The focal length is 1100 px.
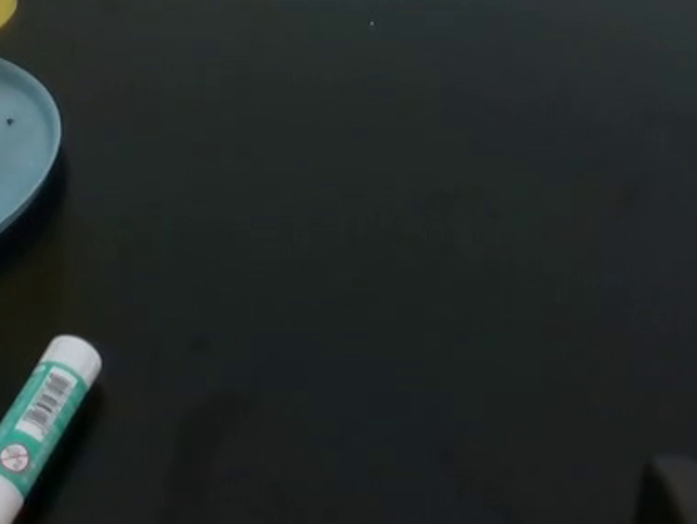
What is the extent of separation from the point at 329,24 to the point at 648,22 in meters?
0.150

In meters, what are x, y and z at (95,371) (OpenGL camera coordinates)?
(-0.080, -0.035, -0.347)

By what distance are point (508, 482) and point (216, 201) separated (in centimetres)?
16.0

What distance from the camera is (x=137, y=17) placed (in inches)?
20.72

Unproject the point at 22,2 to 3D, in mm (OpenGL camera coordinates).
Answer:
(-161, 129, -533)

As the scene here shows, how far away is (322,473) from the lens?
335 mm

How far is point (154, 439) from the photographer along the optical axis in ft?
1.121

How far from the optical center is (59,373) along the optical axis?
33.6cm

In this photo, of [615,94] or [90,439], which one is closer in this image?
[90,439]

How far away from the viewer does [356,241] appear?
1.351ft

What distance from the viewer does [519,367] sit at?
1.213 ft

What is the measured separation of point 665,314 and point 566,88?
0.138 meters

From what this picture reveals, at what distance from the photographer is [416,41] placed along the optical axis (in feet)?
1.695

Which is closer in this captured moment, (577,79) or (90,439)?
(90,439)

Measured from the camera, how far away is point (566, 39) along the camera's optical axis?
0.520 metres

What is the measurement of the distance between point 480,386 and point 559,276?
6.2 cm

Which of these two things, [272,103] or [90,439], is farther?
[272,103]

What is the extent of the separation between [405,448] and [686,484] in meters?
0.239

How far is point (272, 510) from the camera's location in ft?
1.065

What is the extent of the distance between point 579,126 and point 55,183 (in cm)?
21.8

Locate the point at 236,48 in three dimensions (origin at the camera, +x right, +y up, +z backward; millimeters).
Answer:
(-52, 100, -508)
